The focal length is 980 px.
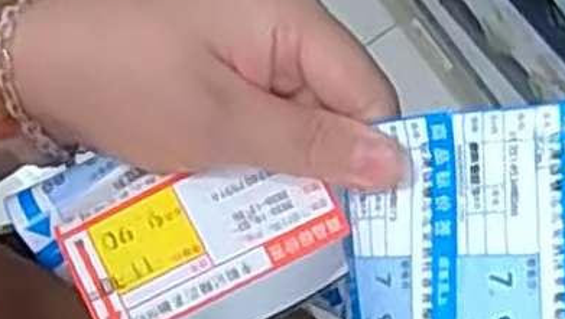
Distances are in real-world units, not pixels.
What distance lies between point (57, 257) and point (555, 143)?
0.163 meters

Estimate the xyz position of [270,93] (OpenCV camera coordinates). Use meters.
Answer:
(-0.003, -0.020, 0.298)

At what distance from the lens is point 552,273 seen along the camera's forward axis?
265 mm

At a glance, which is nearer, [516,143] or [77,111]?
[516,143]

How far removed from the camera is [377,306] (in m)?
0.292

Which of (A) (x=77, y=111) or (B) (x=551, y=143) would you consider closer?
(B) (x=551, y=143)

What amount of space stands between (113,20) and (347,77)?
0.240ft

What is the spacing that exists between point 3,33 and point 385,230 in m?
0.131

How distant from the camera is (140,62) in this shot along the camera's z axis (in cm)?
29.3

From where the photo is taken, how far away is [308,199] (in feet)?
0.988

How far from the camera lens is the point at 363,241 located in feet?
0.973

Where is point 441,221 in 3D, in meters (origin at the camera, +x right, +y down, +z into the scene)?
(0.046, 0.018, 0.280)

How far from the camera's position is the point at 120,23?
298 millimetres

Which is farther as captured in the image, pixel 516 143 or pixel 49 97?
pixel 49 97

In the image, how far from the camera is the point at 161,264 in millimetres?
288

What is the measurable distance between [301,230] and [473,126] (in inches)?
2.43

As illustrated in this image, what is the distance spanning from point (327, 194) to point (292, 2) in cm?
6.0

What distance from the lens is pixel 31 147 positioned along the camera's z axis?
0.336 meters

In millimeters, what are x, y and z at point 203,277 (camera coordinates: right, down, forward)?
(-23, 35, 288)

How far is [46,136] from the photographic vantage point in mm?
324

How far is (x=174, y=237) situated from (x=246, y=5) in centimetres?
7.2
